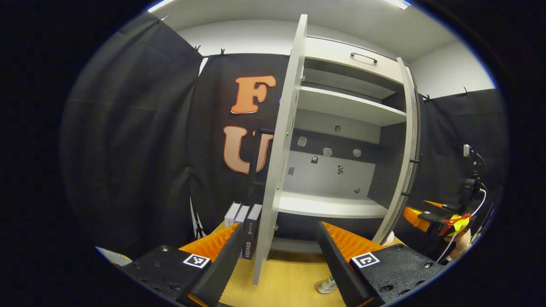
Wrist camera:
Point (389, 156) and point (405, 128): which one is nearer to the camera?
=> point (405, 128)
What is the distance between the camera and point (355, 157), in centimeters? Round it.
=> roughly 69 centimetres
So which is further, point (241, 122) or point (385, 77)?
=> point (241, 122)
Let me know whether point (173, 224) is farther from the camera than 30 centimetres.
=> yes
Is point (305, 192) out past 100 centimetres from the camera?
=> no
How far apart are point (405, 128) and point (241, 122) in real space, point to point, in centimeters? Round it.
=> roughly 88 centimetres
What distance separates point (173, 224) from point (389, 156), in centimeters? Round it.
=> roughly 131 centimetres
